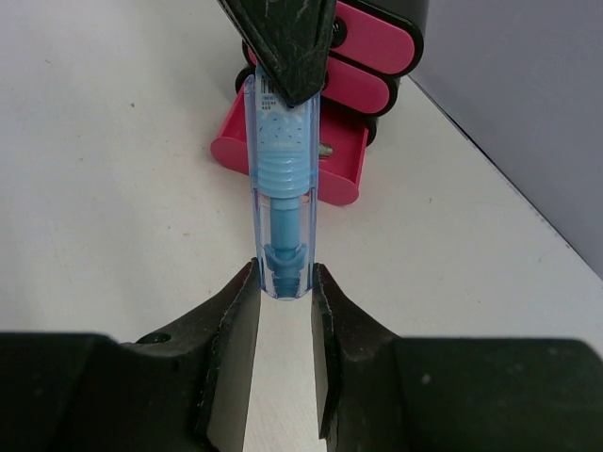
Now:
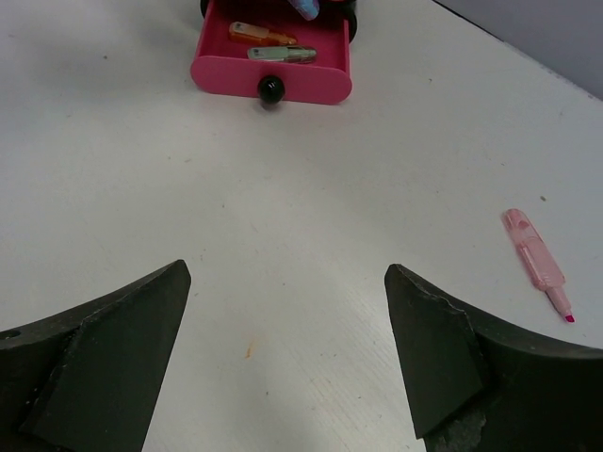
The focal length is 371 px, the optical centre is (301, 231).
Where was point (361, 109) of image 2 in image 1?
[361, 216]
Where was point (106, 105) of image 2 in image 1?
[122, 157]
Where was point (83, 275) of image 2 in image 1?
hidden
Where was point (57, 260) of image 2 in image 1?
[32, 315]
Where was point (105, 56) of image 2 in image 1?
[134, 105]
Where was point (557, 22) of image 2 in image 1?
[550, 173]
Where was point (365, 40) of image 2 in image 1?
[381, 146]
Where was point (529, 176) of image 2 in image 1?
[500, 319]
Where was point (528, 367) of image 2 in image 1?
on the gripper
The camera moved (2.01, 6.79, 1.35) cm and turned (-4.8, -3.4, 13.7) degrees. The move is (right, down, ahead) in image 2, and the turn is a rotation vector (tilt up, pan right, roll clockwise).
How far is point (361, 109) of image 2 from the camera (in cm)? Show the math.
Same point in image 1: (361, 216)
Lens distortion: small
With the camera's turn undone = (361, 216) rotated by (4.8, 3.4, -13.7) degrees = (375, 168)
Parallax in y = 168 - 109 = 59 px
Pixels from centre = 168 - 231 = -63 px
Depth = (focal length · move down - pixels from centre · move ahead) / parallax = (371 · 6.79 - (-63) · 1.35) / 59 = (2519.09 - (-85.05)) / 59 = 2604.14 / 59 = 44.1 cm
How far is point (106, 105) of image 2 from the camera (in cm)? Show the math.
Same point in image 1: (122, 157)
Lens distortion: small
With the camera's turn undone = (122, 157) rotated by (4.8, 3.4, -13.7) degrees = (130, 169)
Parallax in y = 169 - 105 = 64 px
Pixels from centre = 169 - 231 = -62 px
Depth = (focal length · move down - pixels from centre · move ahead) / parallax = (371 · 6.79 - (-62) · 1.35) / 64 = (2519.09 - (-83.7)) / 64 = 2602.79 / 64 = 40.7 cm
